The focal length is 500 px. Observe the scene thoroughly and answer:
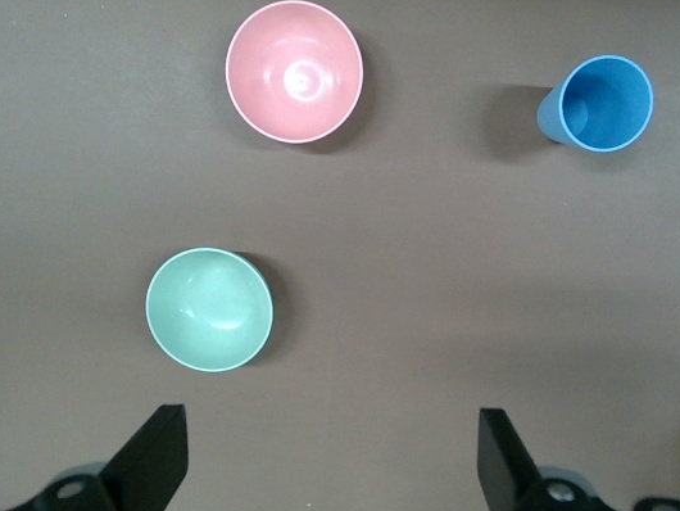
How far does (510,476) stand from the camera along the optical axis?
0.374 ft

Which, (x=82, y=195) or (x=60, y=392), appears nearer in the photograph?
(x=82, y=195)

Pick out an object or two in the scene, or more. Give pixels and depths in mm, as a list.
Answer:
- green bowl (208, 310): 584 mm

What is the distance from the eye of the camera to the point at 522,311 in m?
0.559

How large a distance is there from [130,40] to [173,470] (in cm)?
52.4

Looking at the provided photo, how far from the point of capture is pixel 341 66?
1.654 feet

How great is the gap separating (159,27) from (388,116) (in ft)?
0.866

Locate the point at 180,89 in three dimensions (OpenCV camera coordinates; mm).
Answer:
(-174, -182, 546)

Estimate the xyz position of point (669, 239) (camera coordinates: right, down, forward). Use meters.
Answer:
(0.368, -0.018, 0.531)

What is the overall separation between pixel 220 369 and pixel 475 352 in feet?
0.941

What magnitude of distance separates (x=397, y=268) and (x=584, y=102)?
27.1 centimetres

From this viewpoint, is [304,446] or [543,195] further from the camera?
[304,446]

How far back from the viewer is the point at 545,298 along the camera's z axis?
1.817 feet

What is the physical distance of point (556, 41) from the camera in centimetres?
50.4

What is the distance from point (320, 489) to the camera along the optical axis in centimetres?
61.9

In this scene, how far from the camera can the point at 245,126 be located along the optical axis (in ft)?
1.796

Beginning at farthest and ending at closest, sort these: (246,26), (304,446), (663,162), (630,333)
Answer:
1. (304,446)
2. (630,333)
3. (663,162)
4. (246,26)

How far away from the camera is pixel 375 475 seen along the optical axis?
24.03 inches
